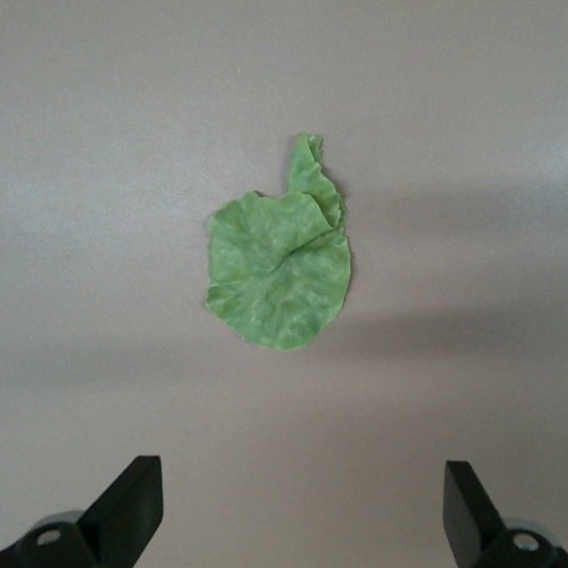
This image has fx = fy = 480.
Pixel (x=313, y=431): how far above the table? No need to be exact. roughly 0 centimetres
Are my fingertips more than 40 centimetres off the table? no
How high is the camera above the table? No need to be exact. roughly 35 centimetres
